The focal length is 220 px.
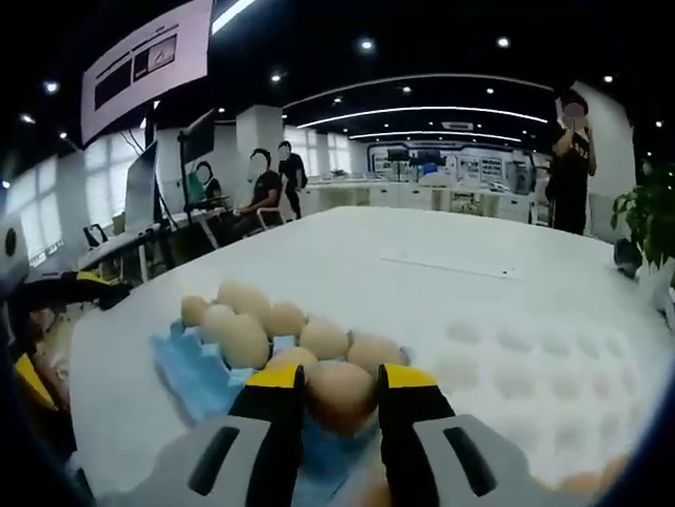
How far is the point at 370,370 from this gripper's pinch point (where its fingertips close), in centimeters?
2.2

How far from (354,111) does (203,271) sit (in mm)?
5530

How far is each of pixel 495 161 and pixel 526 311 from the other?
5.80 meters

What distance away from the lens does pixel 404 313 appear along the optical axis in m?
0.26

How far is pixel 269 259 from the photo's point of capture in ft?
1.55

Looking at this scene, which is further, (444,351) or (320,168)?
(320,168)

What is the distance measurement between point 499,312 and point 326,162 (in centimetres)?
618.8

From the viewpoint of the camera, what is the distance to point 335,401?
85 mm

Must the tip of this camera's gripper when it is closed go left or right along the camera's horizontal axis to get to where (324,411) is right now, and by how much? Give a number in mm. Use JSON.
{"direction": "left", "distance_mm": 19}

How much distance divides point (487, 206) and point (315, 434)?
2847 mm

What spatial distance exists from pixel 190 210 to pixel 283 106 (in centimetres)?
375.8

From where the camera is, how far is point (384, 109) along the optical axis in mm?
4244

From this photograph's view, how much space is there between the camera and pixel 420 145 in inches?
195.89

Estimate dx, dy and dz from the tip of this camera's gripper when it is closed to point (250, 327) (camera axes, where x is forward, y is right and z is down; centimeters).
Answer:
(3.4, -8.3, -0.3)

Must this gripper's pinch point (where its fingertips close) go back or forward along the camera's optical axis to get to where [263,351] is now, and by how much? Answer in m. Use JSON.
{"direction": "forward", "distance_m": 0.027}

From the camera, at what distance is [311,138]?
5.45 metres

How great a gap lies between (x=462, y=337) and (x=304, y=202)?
3.26m

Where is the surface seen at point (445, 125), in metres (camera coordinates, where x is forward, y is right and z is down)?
(4.509, 2.699, -3.533)

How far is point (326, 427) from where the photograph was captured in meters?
0.08

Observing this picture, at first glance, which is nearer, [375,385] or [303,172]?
[375,385]

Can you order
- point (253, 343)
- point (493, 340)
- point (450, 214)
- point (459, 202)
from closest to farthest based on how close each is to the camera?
point (253, 343) → point (493, 340) → point (450, 214) → point (459, 202)

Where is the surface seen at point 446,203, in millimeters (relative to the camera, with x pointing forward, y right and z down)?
(2469, 1302, -722)

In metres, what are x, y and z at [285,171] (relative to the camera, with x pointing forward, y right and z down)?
(3.318, -0.904, -1.457)

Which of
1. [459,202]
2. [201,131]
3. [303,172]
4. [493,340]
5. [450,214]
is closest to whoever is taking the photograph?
[493,340]

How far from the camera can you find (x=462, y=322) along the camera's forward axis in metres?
0.23

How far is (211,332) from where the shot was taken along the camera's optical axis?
17.2cm

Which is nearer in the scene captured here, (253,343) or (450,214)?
(253,343)
